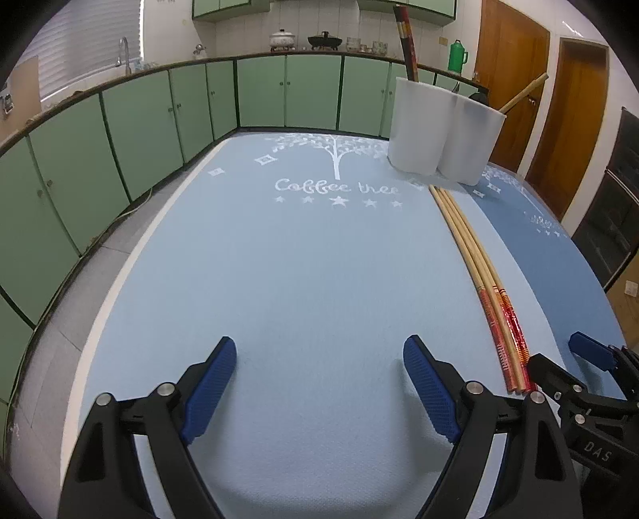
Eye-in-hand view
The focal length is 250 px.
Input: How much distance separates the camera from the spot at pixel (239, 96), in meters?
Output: approx. 1.716 meters
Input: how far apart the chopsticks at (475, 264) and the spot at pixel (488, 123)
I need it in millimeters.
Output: approx. 201 millimeters
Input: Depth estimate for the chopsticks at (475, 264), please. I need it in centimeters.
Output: approx. 17.6 centimeters
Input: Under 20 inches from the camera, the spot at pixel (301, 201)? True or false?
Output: true
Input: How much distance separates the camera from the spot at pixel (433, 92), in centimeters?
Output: approx. 19.8 centimeters
